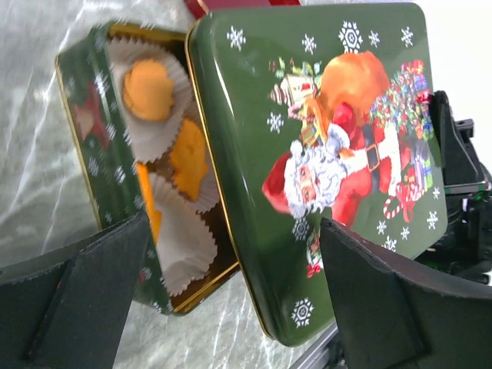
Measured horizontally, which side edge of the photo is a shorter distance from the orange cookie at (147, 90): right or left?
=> Left.
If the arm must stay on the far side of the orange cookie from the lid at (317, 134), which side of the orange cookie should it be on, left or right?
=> Left.
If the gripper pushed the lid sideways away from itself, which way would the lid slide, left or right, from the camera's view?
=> Right.
